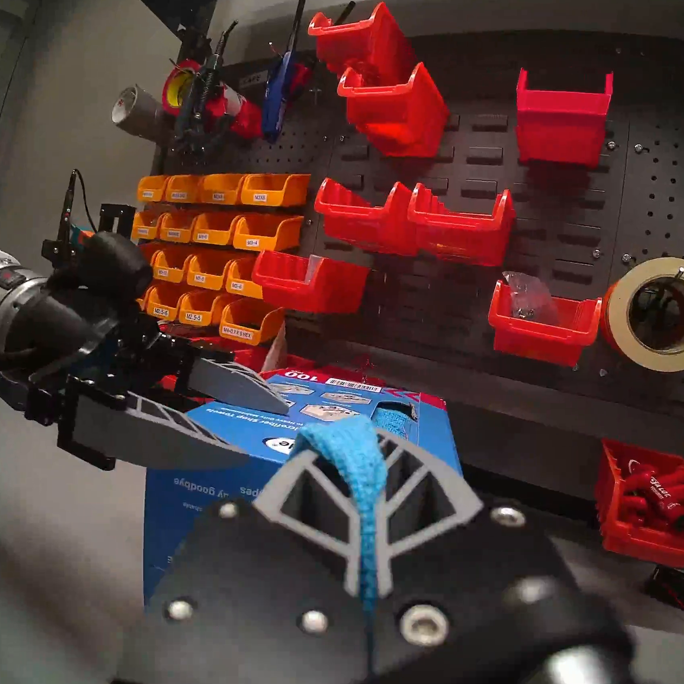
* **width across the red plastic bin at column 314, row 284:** 7.6 cm.
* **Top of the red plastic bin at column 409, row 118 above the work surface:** 54.9 cm.
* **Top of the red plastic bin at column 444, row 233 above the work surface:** 39.8 cm.
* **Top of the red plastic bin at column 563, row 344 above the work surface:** 30.7 cm.
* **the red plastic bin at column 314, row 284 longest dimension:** 17.1 cm.
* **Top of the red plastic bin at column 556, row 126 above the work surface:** 52.7 cm.
